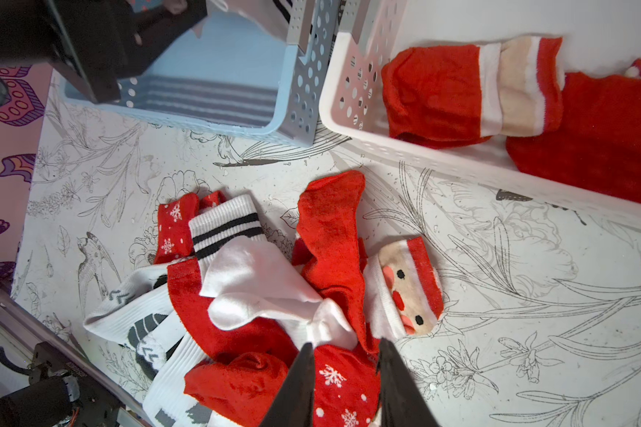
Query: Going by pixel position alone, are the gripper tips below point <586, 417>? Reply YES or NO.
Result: NO
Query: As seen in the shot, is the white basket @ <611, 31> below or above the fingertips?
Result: above
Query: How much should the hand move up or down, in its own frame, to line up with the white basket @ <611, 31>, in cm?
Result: 12.2 centimeters up
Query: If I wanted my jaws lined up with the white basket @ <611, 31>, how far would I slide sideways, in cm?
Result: 20.6 centimeters right
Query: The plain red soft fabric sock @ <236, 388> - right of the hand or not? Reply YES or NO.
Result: NO
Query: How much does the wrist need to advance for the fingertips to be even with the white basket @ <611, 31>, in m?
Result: 0.172 meters
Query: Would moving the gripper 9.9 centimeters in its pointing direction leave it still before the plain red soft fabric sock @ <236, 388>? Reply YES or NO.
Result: NO
